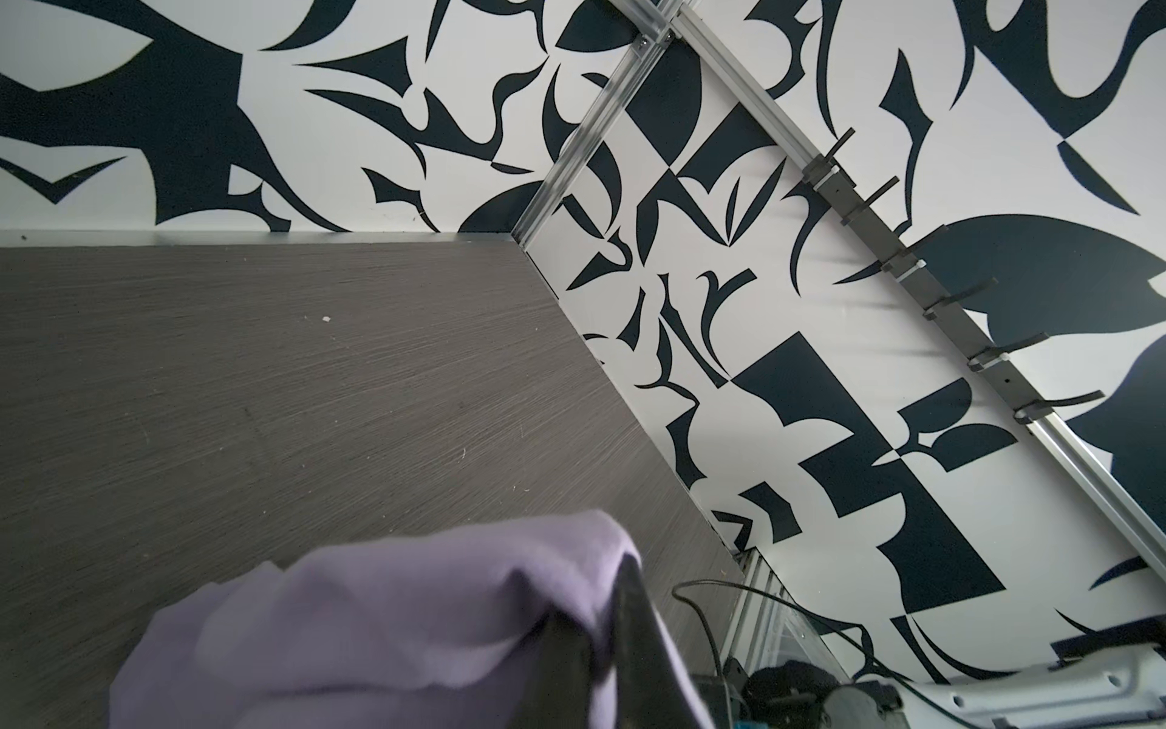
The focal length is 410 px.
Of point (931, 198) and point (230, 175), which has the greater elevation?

point (931, 198)

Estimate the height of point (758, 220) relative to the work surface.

~33.7 centimeters

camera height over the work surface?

~41.9 centimeters

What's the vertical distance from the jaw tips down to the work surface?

~33.8 centimeters

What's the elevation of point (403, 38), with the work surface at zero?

~23.5 centimeters

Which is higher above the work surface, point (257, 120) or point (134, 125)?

point (257, 120)

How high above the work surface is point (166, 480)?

~0.0 centimeters

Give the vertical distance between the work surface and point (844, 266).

~38.3 centimeters

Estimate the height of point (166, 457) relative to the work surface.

~0.0 centimeters

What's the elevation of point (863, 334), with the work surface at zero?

~34.6 centimeters

